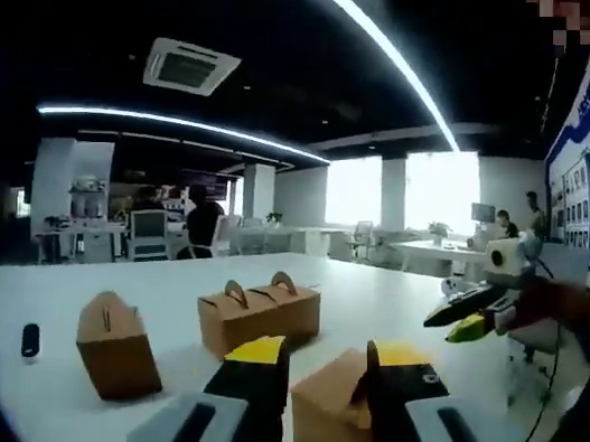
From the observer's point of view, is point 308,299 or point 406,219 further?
point 406,219

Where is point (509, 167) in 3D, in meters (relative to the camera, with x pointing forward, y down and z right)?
(3.005, -1.116, 4.020)

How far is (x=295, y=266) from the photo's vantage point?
1.022 metres

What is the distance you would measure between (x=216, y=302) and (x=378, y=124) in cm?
418.6

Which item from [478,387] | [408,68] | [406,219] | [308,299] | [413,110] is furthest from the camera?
[406,219]

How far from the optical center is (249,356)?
8.6cm

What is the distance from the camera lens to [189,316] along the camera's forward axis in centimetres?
44.2

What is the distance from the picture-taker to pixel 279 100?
310.2 cm

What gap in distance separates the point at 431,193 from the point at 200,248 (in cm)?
422.1

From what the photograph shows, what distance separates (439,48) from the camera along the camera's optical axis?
5.022ft

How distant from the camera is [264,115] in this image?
364.3cm

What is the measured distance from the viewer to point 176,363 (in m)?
0.270

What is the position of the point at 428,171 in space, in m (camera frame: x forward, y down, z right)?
(4.208, -1.047, 2.690)

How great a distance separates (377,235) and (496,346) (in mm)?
4667

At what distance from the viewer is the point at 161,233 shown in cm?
233.5

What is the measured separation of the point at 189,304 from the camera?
0.500m

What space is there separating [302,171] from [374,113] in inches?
124.65

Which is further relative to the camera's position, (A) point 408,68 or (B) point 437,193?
(B) point 437,193

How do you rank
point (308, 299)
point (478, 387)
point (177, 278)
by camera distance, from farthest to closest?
point (177, 278), point (308, 299), point (478, 387)

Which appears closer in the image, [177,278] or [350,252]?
[177,278]

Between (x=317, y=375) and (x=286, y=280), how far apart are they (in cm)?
23.9

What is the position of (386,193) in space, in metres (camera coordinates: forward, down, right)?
(4.821, -0.622, 1.973)

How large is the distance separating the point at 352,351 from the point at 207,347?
246mm
